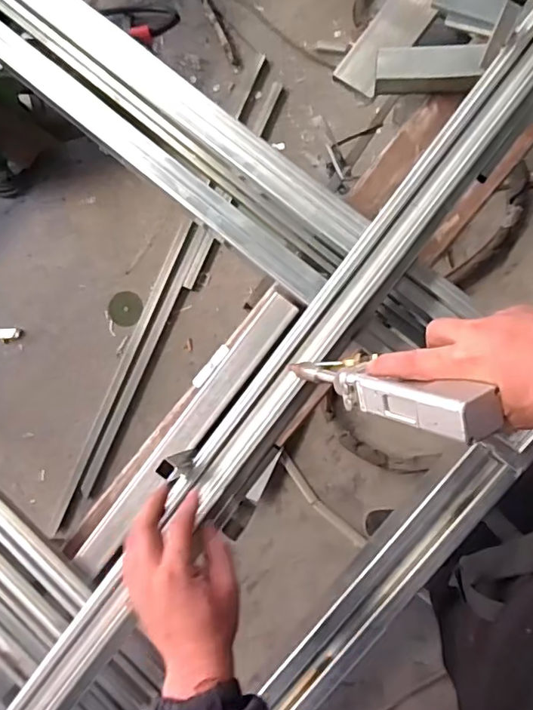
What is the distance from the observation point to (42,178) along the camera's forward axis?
4.781ft

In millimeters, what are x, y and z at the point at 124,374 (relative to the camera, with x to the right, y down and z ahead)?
(-374, 52, 1444)

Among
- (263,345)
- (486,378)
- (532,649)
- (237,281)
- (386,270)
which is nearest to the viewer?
(532,649)

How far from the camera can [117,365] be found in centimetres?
144.8

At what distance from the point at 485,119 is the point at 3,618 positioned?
0.825 meters

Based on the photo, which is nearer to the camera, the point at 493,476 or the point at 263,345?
the point at 493,476

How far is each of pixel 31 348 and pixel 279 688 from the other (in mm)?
1160

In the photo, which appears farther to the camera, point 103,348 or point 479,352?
point 103,348

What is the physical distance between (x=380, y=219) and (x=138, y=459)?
17.36 inches

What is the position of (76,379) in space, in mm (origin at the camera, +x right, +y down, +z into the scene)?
(-506, 65, 1464)

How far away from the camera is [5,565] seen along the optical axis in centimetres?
70.6

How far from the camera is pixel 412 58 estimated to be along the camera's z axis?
0.702 meters

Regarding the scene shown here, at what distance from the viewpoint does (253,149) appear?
2.212 ft

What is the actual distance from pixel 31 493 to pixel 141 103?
3.558 ft

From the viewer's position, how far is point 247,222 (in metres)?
0.679

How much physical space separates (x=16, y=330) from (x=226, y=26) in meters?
0.976

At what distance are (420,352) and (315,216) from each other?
1.013 feet

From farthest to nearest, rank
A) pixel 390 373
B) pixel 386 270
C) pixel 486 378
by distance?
pixel 386 270 > pixel 390 373 > pixel 486 378

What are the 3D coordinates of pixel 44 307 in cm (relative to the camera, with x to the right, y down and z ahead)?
(-59.9, -12.8, 149.0)

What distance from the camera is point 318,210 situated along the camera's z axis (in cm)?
67.3

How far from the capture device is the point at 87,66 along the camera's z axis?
29.02 inches

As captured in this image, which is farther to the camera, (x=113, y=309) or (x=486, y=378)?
(x=113, y=309)

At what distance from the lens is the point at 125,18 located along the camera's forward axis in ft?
4.927
